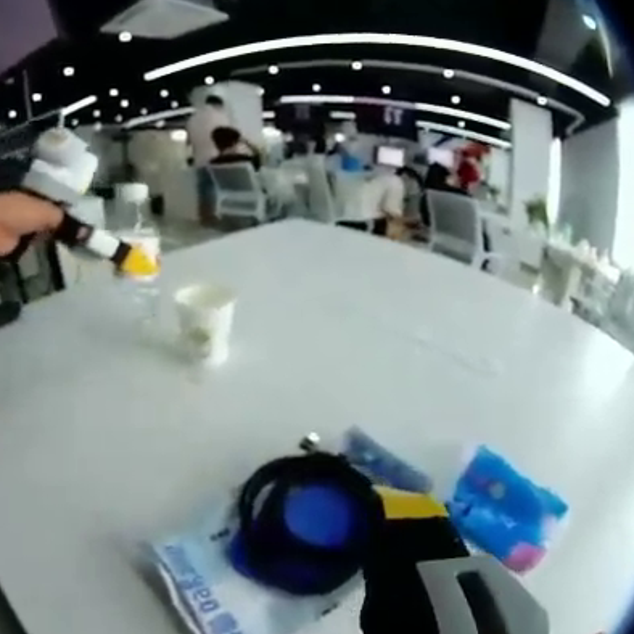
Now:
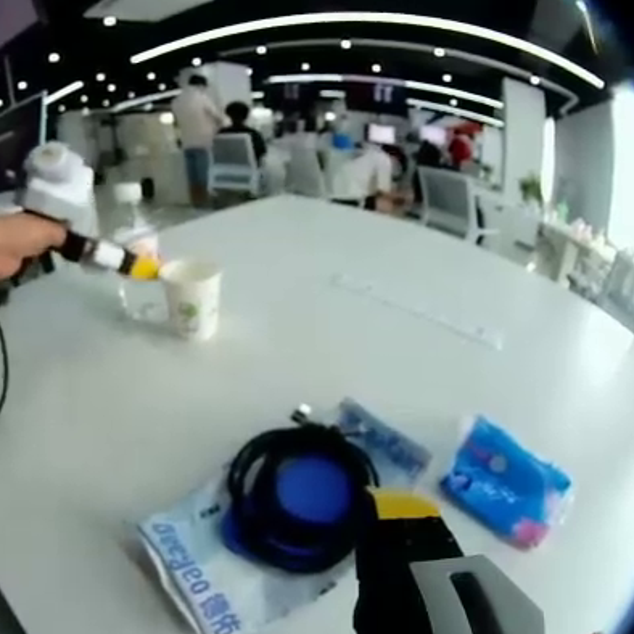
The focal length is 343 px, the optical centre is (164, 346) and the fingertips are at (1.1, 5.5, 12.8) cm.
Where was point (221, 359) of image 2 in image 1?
[231, 385]
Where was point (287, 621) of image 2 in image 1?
out of view
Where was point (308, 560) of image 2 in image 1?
[313, 583]
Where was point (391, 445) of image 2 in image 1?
[395, 473]
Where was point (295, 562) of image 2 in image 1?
[300, 584]
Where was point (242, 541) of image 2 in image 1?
[250, 564]
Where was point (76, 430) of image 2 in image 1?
[88, 449]
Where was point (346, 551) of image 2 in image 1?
[351, 573]
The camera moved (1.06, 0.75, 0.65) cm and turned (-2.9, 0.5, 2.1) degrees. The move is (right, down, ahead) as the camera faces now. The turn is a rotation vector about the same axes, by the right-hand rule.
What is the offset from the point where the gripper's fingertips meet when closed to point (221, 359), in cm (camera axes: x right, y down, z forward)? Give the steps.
Match in image 1: (231, 385)
Lens distortion: small
Without the rotation = (231, 385) rotated by (2.9, -0.5, -2.1) degrees = (229, 365)
Disparity in x = 229 - 221 = 8 px, too small to triangulate
Depth by eye ≈ 37.0 cm
Right of the camera = (x - centre x) · depth / focal length = (221 - 164) · 37.0 / 343 = 6.1 cm
Down from the camera = (y - centre y) · depth / focal length = (359 - 346) · 37.0 / 343 = 1.4 cm
Offset = (right, down, depth) - fingertips = (6.1, 1.4, 37.0) - (1.1, 5.5, 12.8) = (5.0, -4.1, 24.2) cm
Between the fingers? no
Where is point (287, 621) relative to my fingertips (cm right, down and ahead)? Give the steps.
Match in image 1: out of view, so can't triangulate
Depth by eye ≈ 14.8 cm
Right of the camera ≈ 7.5 cm
Down from the camera ≈ 16.9 cm
Offset = (right, down, depth) - fingertips = (7.5, 16.9, 14.8) - (1.1, 5.5, 12.8) = (6.4, 11.4, 2.0) cm
Between the fingers? no
